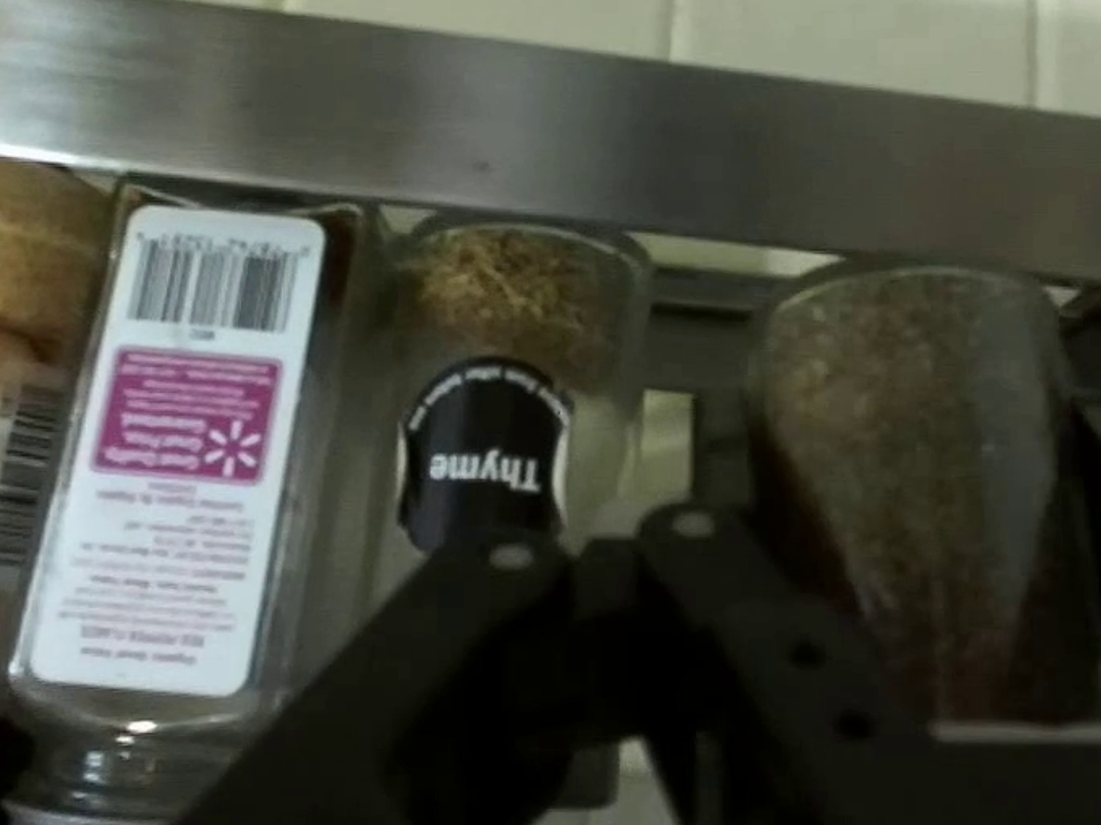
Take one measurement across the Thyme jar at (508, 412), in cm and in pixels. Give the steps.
Actual size ≈ 3.7 cm
Opposite edges: (399, 405), (634, 421)
Apparent size = √((634 − 399)² + (421 − 405)²) = 236 px
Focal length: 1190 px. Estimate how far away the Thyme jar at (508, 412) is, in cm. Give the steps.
Depth = focal length × actual size / apparent size = 1190 × 3.7 / 236 = 18.7 cm
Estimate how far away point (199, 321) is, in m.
0.178
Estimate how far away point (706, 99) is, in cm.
16.1
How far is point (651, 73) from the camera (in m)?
0.161
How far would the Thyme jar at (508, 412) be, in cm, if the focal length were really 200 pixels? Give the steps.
Depth = focal length × actual size / apparent size = 200 × 3.7 / 236 = 3.1 cm
